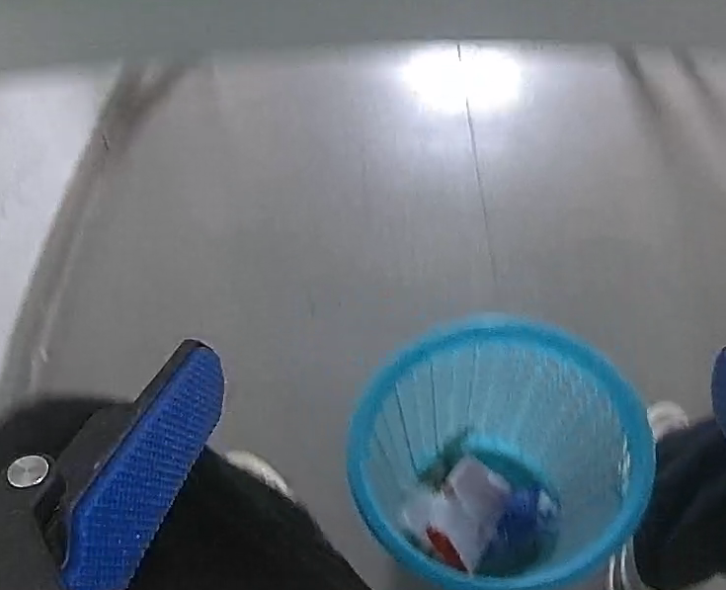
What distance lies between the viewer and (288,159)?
3.513 ft

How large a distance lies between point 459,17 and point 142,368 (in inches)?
32.06

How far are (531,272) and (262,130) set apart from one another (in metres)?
0.572

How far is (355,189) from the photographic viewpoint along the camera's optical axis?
3.364 feet

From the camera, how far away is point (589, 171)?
40.34 inches

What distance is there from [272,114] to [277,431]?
64.9cm

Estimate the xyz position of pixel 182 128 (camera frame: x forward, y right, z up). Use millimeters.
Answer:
(1135, -365, 312)

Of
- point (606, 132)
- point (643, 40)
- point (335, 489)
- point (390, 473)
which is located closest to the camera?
point (643, 40)

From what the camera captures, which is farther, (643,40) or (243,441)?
(243,441)

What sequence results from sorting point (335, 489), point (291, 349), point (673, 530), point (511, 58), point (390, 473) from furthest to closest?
1. point (511, 58)
2. point (291, 349)
3. point (335, 489)
4. point (390, 473)
5. point (673, 530)

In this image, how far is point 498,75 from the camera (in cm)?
120.6

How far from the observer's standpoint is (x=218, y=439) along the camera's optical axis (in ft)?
2.536

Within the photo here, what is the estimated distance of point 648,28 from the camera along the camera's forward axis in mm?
116

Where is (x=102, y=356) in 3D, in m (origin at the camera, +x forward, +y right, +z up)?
(0.846, -0.388, -0.102)

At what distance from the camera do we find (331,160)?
106.8cm

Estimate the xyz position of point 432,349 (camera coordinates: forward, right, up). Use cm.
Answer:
(56.9, 6.4, -5.1)

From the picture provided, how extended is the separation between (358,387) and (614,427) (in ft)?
1.198

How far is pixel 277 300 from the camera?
0.896 metres

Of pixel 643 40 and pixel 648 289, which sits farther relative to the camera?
pixel 648 289

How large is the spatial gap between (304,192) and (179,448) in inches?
37.08

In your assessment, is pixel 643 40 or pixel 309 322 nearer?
pixel 643 40

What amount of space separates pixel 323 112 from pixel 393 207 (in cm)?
28.8

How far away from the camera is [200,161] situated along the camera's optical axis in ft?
3.535
